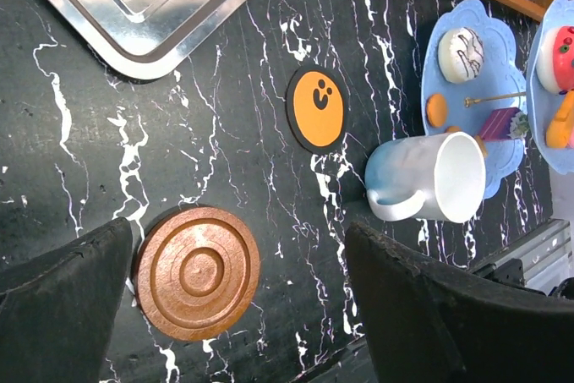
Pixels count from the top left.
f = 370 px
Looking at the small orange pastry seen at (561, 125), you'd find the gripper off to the left in this shot.
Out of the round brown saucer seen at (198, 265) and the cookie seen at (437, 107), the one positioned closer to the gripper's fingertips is the round brown saucer.
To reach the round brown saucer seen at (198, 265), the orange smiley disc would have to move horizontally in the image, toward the left.
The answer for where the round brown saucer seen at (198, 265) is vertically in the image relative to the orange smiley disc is down.
